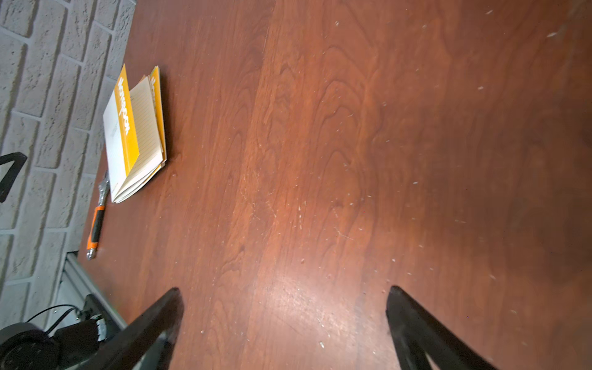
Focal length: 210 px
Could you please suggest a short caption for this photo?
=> Gripper over a mostly clear wooden surface
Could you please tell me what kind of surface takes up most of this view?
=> A reddish-brown wood-grain surface
is the camera less than 0.9 metres away from the point at <129, 139>
Reply YES or NO.
=> YES
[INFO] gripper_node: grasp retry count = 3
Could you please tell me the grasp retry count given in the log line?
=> The log line gives a grasp retry count of 3.
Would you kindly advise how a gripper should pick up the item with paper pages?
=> Grip it gently across its covers so that the pages don't bend or tear.
